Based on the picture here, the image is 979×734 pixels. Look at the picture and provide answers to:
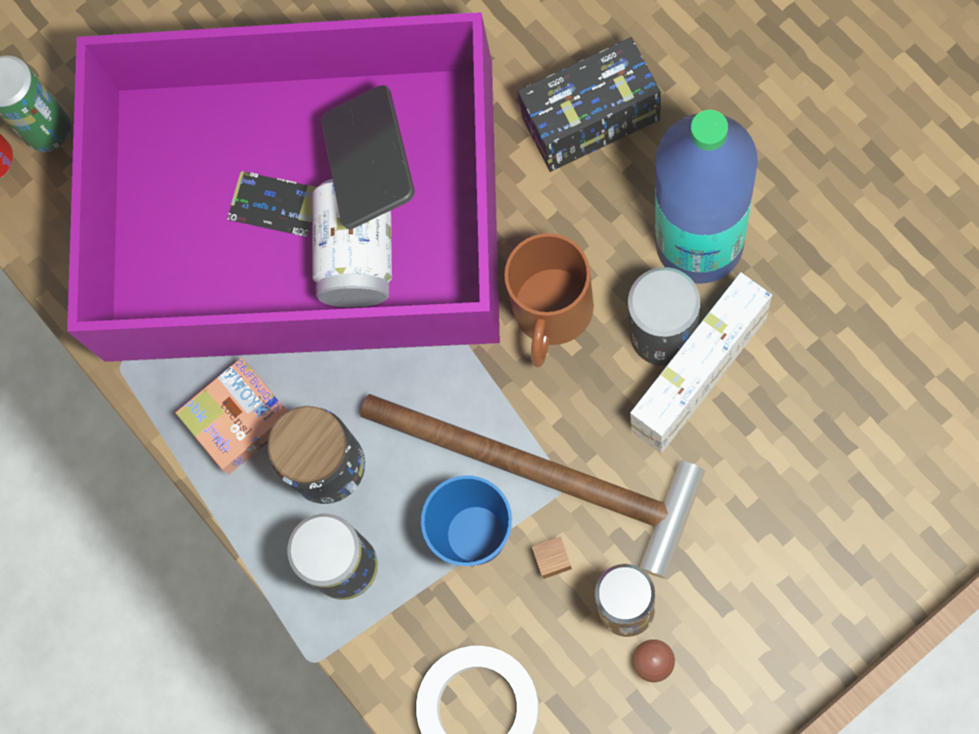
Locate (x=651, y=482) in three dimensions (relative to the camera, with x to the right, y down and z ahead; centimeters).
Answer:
(15.6, 11.1, 173.5)

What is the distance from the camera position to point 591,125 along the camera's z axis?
175.0 cm

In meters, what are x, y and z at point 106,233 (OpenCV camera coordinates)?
(-0.385, -0.134, 1.809)

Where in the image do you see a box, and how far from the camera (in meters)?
[591,103], 1.751 meters

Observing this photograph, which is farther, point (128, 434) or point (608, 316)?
point (128, 434)

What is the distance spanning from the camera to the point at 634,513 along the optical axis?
170.7 cm

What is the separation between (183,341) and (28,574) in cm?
87.8

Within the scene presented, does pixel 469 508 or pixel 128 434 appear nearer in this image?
pixel 469 508

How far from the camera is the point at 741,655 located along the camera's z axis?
168.9 cm

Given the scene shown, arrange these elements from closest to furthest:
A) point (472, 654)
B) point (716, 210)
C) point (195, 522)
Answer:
point (716, 210) < point (472, 654) < point (195, 522)

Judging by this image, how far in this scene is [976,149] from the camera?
178.6 centimetres

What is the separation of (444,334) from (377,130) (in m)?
0.211

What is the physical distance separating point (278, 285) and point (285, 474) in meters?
0.243

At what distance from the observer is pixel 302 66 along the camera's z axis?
6.006ft

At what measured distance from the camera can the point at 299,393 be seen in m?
1.787

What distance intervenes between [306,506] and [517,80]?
48.6 cm

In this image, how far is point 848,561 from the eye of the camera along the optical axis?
1.701 meters

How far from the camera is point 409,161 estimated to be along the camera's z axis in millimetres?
1832
